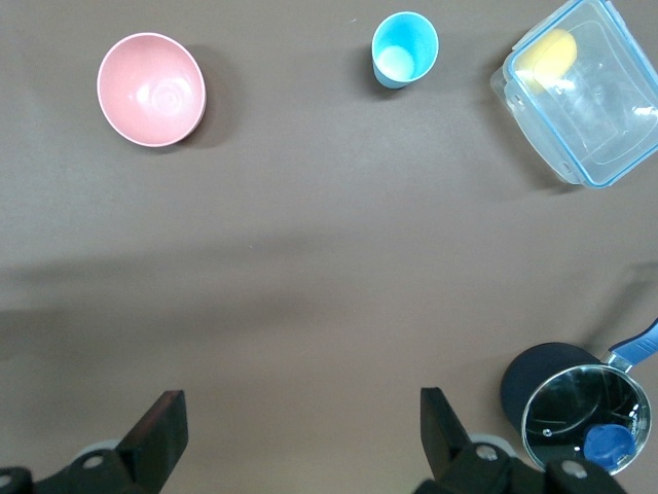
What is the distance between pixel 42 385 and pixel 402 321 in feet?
1.857

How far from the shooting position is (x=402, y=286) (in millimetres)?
581

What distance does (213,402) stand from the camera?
24.27 inches

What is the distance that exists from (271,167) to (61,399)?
1.619 ft

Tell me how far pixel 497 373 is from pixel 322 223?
35.0cm

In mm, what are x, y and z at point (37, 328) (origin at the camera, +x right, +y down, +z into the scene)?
(-446, 122, 598)

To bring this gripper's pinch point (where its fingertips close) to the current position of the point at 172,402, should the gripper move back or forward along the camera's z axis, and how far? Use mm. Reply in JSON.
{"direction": "back", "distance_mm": 27}

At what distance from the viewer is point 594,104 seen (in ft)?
1.603

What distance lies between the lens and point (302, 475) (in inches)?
25.10

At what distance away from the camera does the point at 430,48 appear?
467mm

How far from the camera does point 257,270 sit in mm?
579

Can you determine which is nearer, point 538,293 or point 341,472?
point 538,293

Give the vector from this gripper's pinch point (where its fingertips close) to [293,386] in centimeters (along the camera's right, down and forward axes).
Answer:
(-4.7, 15.2, 44.6)

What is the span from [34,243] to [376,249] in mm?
499

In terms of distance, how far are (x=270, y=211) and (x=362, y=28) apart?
27.3cm

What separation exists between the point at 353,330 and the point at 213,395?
0.241 metres

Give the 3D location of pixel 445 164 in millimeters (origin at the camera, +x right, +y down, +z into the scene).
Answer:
(158, -117, 551)

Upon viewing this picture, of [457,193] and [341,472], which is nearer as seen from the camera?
[457,193]

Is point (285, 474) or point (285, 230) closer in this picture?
point (285, 230)

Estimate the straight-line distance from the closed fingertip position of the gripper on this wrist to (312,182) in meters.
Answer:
0.422

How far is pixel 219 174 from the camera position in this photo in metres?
0.556

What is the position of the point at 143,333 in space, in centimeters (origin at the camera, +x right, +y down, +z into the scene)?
(-28.4, 12.9, 59.8)

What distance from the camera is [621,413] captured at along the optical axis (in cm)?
55.7

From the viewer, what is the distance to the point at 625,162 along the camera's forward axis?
485 mm

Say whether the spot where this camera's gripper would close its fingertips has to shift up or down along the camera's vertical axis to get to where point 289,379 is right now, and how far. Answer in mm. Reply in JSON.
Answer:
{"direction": "down", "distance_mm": 140}
